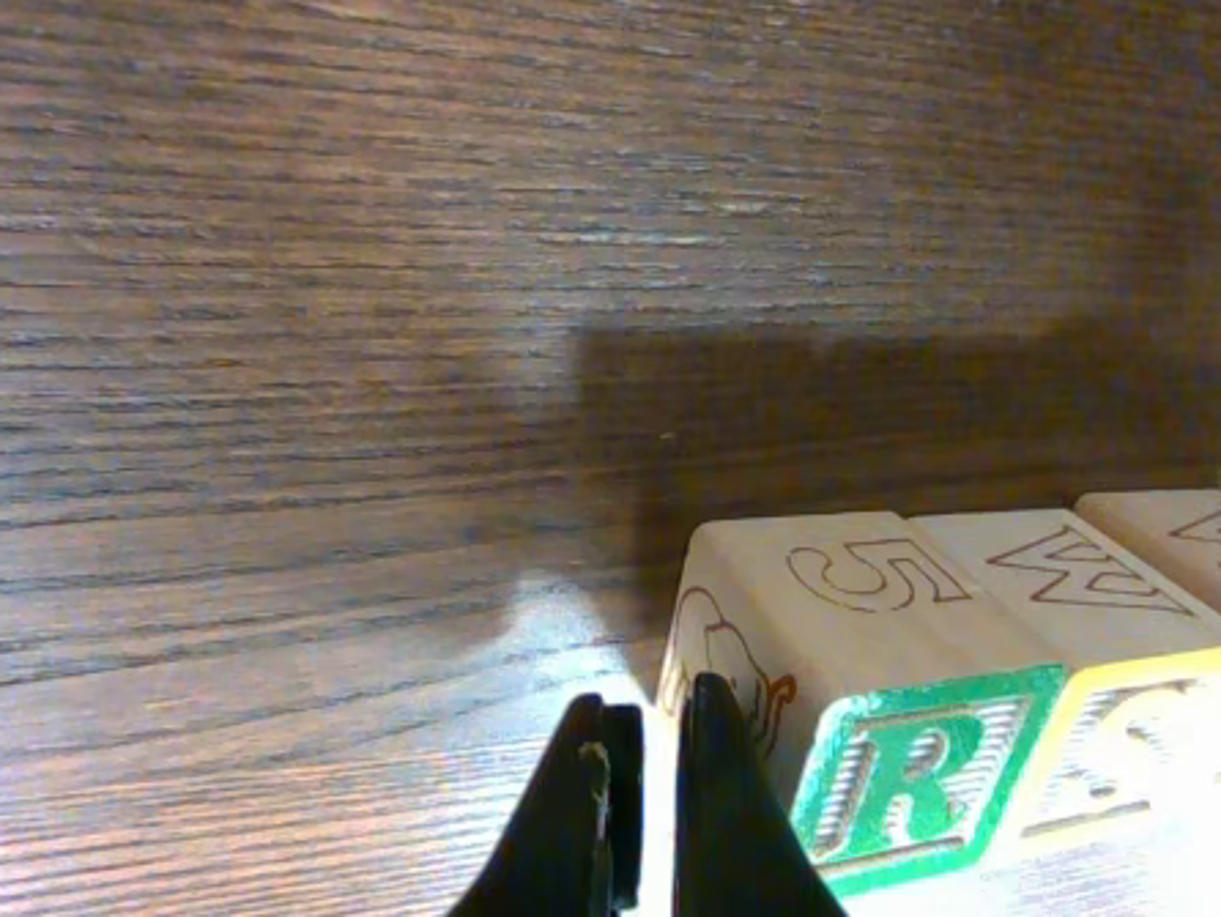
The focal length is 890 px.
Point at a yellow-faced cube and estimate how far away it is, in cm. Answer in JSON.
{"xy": [1156, 658], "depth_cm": 9.6}
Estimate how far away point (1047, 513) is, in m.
0.122
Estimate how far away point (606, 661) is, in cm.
11.1
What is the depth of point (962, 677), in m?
0.086
